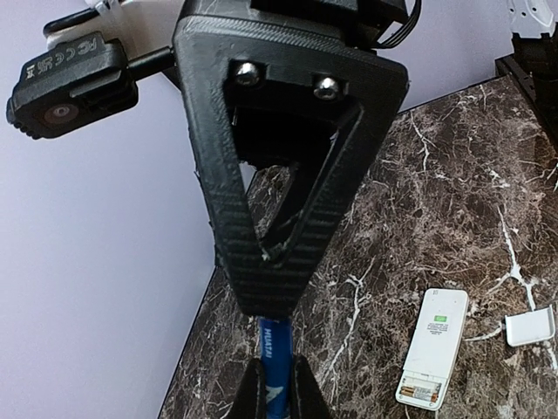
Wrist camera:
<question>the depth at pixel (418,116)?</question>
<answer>55.1 cm</answer>
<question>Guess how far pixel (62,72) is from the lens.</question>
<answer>8.1 cm</answer>
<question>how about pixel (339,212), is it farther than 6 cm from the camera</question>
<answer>yes</answer>
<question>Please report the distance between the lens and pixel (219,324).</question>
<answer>55.2 cm</answer>
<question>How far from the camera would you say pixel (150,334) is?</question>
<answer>55.7 cm</answer>
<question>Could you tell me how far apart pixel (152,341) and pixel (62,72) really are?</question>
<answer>60.1 cm</answer>
